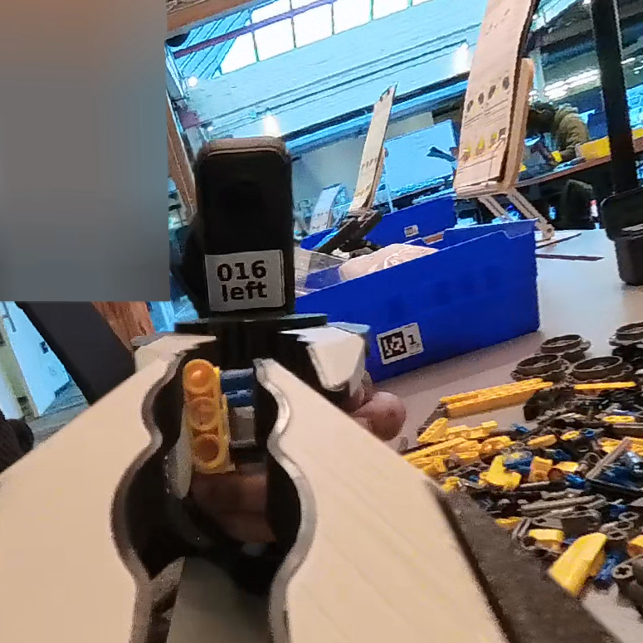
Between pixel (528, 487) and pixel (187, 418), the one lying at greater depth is pixel (528, 487).
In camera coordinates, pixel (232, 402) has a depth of 15.7 centimetres.
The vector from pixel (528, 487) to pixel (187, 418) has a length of 24.7 centimetres.
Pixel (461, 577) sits 8.1 centimetres from the camera.
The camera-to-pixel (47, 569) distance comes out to 7.4 centimetres.
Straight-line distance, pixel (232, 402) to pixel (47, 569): 8.4 centimetres.
